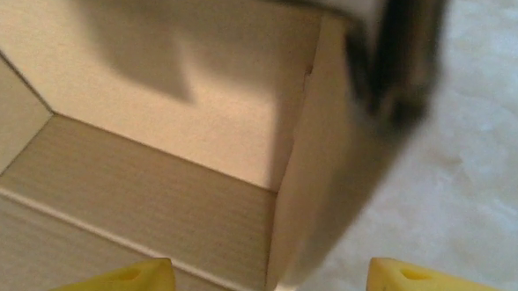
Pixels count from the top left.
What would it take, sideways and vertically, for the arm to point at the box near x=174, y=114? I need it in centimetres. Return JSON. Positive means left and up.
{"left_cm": 3.9, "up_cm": 2.2}

